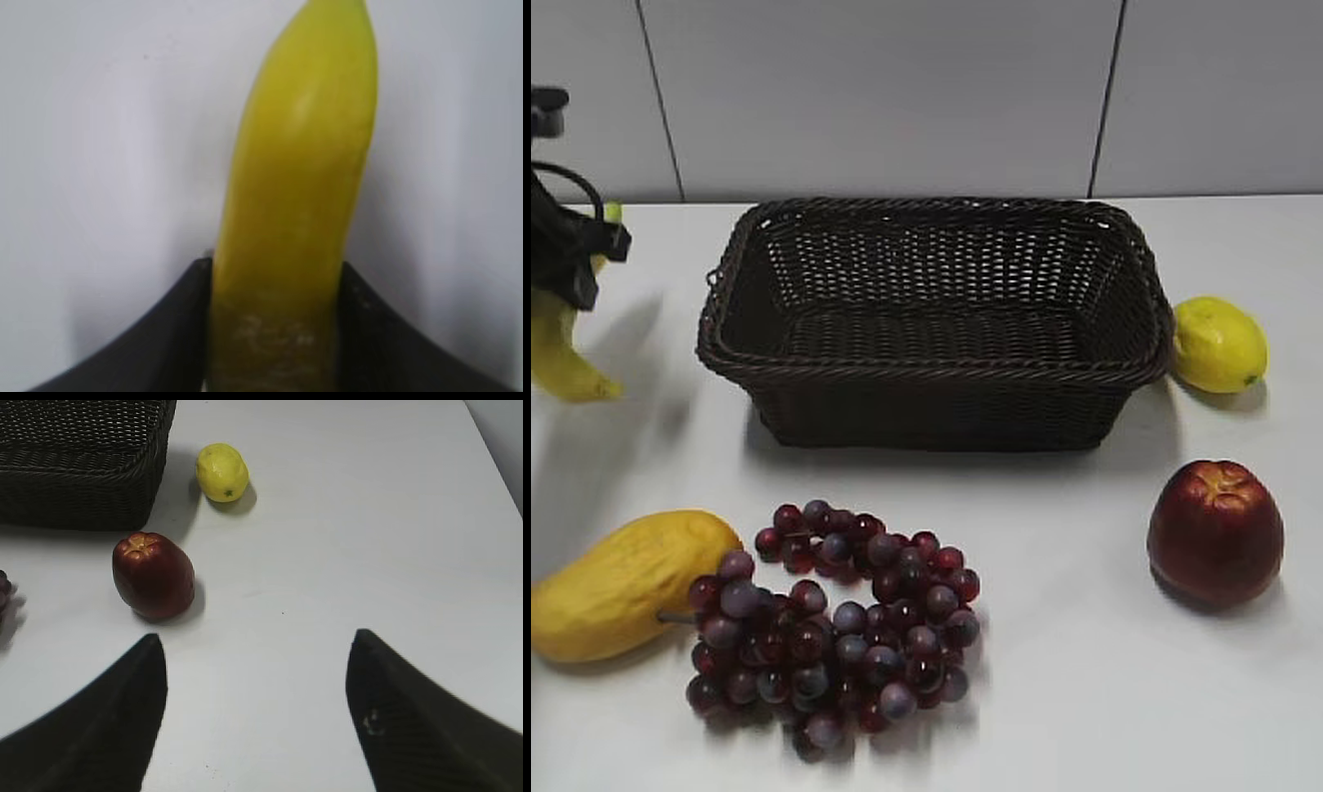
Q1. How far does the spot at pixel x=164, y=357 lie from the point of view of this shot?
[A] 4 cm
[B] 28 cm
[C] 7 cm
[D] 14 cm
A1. [C]

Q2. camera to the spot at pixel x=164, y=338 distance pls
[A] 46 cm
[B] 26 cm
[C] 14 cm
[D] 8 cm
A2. [D]

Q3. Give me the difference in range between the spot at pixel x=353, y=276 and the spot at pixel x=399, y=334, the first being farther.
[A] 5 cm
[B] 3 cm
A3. [B]

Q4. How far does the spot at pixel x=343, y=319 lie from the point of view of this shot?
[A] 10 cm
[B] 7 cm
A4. [A]

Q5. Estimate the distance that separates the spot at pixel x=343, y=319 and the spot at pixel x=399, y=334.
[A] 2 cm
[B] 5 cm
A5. [A]

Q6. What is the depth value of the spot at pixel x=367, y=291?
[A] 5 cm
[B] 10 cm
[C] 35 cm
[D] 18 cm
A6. [B]

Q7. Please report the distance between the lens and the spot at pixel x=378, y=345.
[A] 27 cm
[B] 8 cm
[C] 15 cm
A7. [B]

